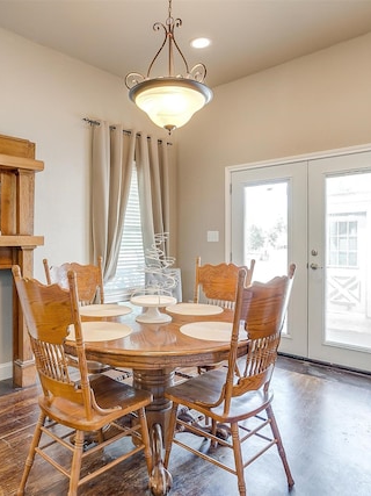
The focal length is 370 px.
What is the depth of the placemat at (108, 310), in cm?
237.5
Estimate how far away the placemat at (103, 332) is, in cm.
188.9
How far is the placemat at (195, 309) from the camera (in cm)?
243.9
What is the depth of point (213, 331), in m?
1.88
